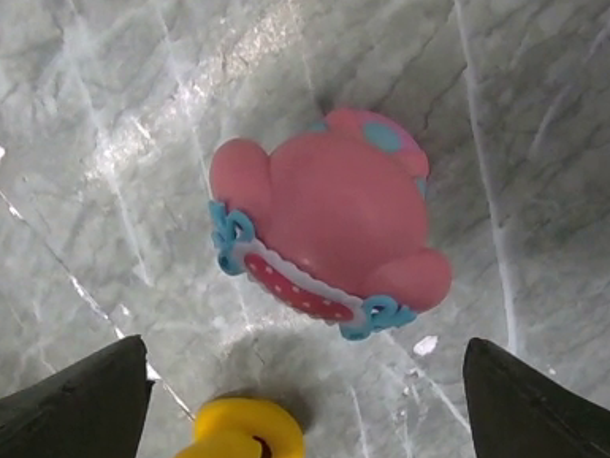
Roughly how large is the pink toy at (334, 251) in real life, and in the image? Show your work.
Physical size ≈ 4.5 cm
Edges: (302, 133), (358, 340)
Apparent size = √((358 − 302)² + (340 − 133)²) = 214 px
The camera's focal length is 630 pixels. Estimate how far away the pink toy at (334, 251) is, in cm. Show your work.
Distance from the camera = focal length × physical size ÷ apparent size = 630 × 4.5 ÷ 214 = 13.2 cm
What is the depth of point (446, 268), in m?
0.14
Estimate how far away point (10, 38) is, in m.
0.17
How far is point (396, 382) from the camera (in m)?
0.20
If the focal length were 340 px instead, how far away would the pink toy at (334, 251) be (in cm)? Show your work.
Distance from the camera = focal length × physical size ÷ apparent size = 340 × 4.5 ÷ 214 = 7.1 cm
